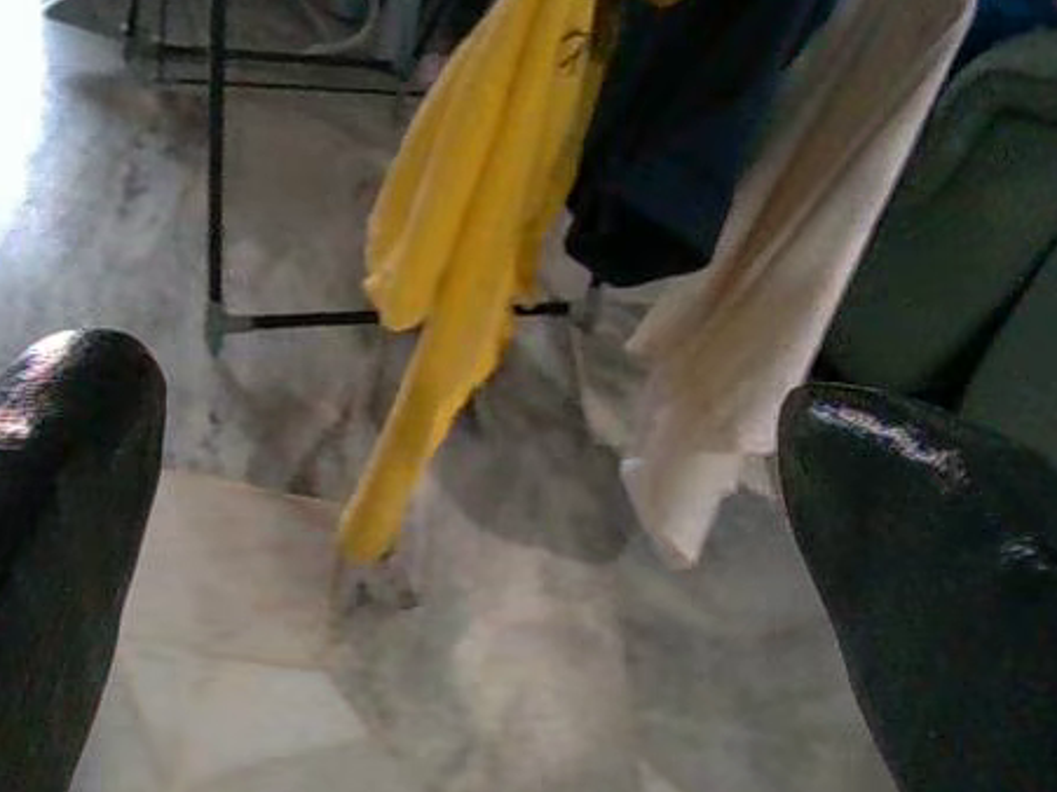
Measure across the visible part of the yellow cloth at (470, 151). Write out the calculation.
Physical span ≈ 11.1 cm
Edges: (412, 122), (563, 198)
Span in pixels = sqrt((563 - 412)^2 + (198 - 122)^2) = 169 px
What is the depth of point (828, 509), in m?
0.092
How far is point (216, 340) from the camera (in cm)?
120.2
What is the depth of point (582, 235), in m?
0.631
